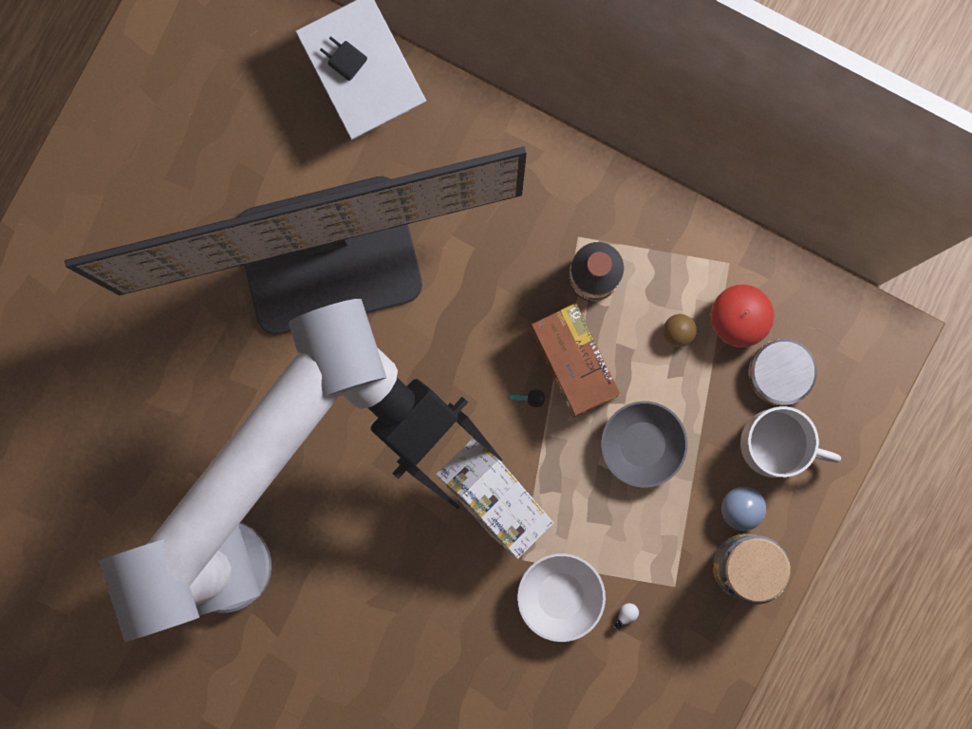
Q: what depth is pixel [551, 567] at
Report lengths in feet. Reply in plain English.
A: The depth of pixel [551, 567] is 8.6 ft.
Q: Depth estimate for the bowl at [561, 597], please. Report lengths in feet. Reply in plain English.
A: The bowl at [561, 597] lies at roughly 8.6 ft from the camera.
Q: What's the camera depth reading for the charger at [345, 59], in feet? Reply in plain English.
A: The camera sees the charger at [345, 59] at a depth of 8.4 ft.
